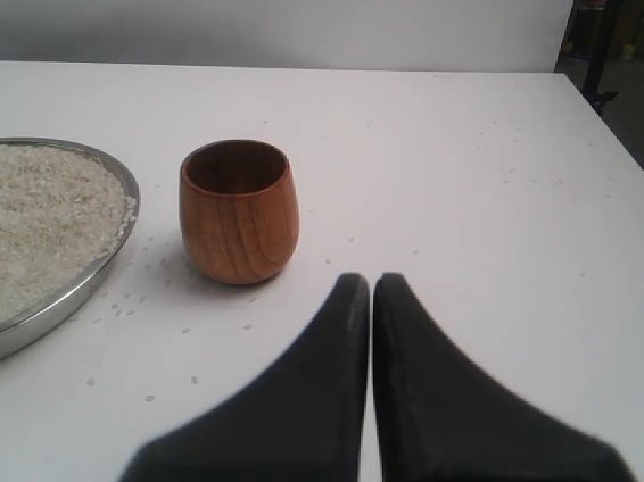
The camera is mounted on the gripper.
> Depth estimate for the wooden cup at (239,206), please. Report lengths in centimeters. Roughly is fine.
32cm.
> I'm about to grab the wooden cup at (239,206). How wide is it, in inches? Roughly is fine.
3in.
